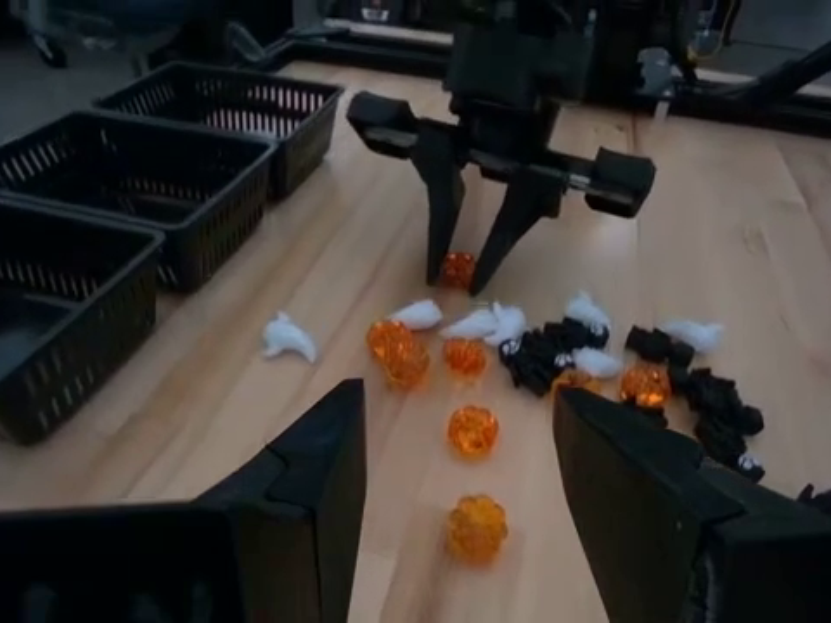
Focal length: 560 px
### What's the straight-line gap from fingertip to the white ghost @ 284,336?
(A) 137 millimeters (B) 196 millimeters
B

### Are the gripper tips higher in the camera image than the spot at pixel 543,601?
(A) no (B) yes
B

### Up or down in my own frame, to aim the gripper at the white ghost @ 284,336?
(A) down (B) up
A

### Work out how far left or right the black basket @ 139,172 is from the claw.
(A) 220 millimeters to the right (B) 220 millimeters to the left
B

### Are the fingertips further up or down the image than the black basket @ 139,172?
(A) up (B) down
B

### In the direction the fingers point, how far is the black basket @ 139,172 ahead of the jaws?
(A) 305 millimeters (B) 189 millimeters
A

